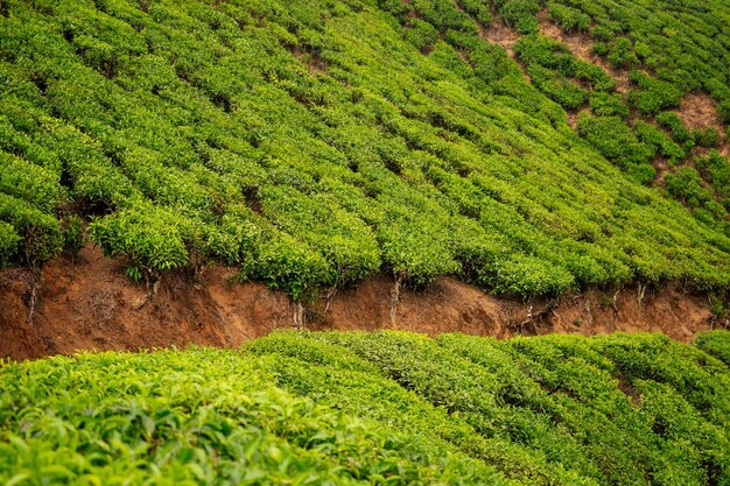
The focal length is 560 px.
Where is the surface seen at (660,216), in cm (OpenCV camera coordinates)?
(1647, -149, 3147)

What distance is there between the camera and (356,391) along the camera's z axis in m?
10.0

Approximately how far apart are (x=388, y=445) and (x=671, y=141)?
40.5m

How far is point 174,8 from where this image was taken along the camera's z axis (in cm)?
2570

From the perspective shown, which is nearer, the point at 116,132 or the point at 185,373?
the point at 185,373

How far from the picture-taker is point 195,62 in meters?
22.7

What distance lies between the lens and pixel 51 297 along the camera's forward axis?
39.9ft

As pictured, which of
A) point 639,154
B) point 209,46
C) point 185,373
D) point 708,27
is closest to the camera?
point 185,373

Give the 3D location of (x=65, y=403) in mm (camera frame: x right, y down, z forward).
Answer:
(-2499, 1345, 4719)

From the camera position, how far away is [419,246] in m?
18.9

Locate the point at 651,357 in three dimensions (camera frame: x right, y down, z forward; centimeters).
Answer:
(916, 366, 1808)

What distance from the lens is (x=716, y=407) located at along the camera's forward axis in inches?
669

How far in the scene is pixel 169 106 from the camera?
19422mm

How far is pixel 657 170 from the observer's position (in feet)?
125

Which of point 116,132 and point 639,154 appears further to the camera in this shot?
point 639,154

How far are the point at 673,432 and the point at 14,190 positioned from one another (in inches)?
680

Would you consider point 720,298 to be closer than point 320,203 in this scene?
No

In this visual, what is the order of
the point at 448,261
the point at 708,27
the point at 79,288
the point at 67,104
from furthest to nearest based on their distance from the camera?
the point at 708,27, the point at 448,261, the point at 67,104, the point at 79,288

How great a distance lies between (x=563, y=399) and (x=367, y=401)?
7203 millimetres

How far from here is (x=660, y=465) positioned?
1391cm

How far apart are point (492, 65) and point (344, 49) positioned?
1472 centimetres

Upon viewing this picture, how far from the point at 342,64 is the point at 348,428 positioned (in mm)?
26975

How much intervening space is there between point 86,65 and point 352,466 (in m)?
18.4
